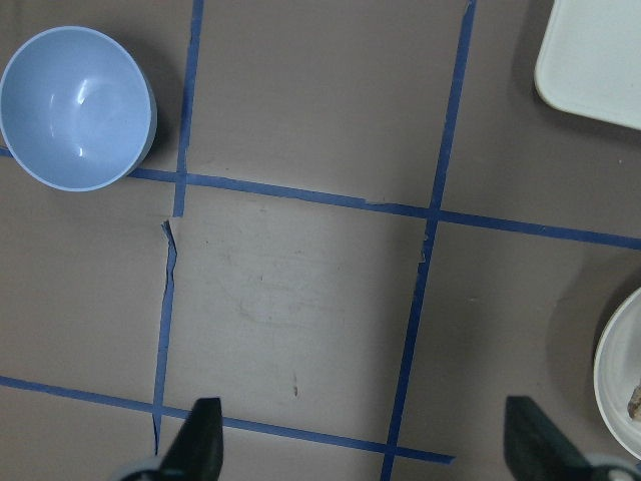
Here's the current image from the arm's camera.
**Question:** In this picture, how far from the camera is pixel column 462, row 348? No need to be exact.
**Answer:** 45 cm.

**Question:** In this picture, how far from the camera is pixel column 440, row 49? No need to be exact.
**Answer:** 41 cm.

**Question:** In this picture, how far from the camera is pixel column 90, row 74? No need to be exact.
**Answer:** 42 cm.

